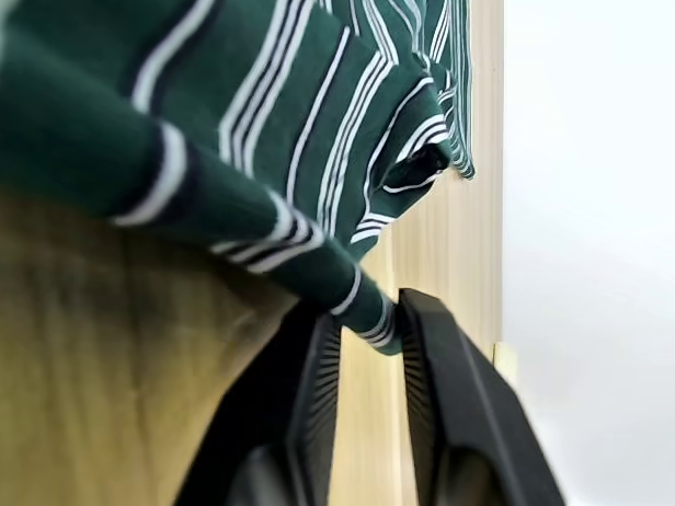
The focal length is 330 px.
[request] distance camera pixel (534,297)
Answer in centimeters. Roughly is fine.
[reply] 60
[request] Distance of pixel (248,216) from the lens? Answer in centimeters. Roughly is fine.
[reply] 7
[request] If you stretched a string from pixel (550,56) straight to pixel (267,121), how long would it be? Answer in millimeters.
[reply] 648
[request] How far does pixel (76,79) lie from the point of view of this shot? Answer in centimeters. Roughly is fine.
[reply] 5
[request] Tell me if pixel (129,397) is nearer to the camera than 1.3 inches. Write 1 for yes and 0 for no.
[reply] 0
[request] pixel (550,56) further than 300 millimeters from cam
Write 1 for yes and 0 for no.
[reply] 1
